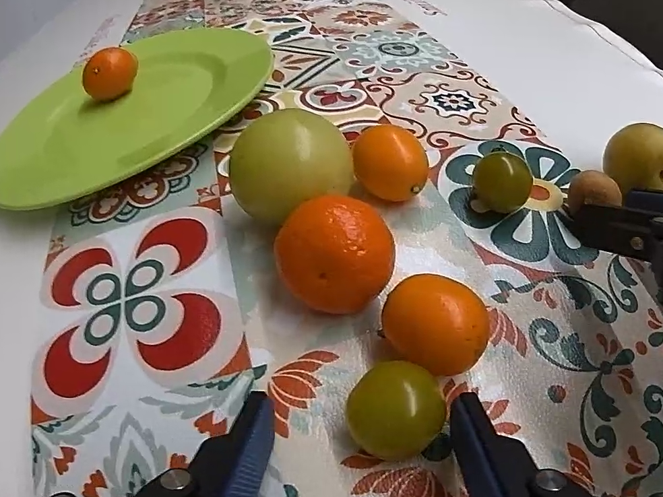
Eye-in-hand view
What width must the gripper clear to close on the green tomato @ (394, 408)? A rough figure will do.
About 3 cm
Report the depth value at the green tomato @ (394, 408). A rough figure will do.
About 11 cm
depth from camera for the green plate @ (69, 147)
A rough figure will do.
About 21 cm
